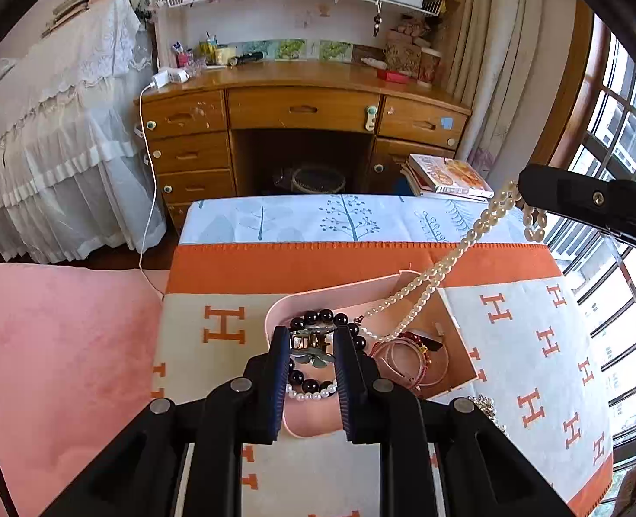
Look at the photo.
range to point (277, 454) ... 18.7 cm
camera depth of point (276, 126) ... 80.2 cm
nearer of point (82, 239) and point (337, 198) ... Point (337, 198)
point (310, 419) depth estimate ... 21.0 cm
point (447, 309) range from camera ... 23.9 cm
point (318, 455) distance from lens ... 19.0 cm
